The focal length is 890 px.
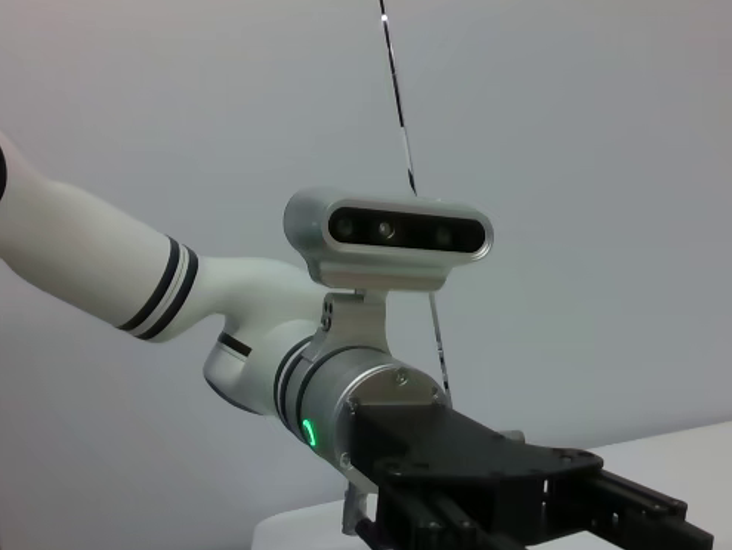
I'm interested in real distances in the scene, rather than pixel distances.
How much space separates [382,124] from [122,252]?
377 millimetres

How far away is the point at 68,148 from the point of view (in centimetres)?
79.3

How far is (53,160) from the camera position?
792mm

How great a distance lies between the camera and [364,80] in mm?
798

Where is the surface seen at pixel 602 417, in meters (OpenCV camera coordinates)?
(0.220, 0.133, 0.821)

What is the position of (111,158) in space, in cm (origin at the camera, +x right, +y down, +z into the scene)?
(-21.9, -10.0, 79.4)

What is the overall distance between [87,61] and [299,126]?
18.5 cm

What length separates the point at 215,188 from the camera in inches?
31.46

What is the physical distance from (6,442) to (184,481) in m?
0.151

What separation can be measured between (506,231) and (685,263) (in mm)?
169

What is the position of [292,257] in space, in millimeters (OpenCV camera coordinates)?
(-66, -15, 803)

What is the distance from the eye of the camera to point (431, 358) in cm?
81.8

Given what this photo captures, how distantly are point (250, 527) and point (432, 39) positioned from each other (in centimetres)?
46.0

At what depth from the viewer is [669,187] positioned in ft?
2.662

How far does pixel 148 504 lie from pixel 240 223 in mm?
257

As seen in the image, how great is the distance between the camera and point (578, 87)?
804mm

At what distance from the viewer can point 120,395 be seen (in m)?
0.785

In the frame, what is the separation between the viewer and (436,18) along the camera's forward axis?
0.797m
